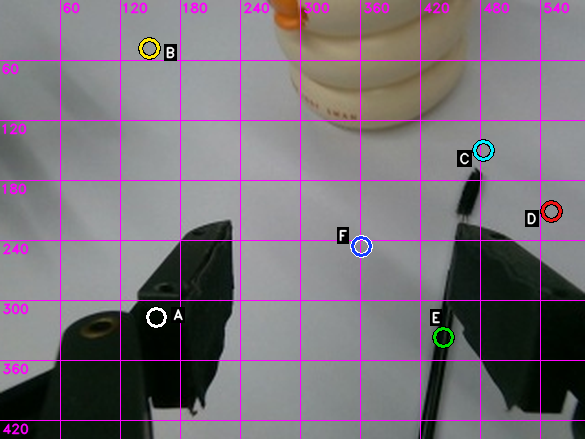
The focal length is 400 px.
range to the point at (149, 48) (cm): 33
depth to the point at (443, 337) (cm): 17
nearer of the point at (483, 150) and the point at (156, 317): point at (156, 317)
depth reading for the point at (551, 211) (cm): 18
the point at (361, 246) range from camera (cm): 20
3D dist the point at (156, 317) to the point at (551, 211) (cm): 19
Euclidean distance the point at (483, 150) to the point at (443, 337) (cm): 10
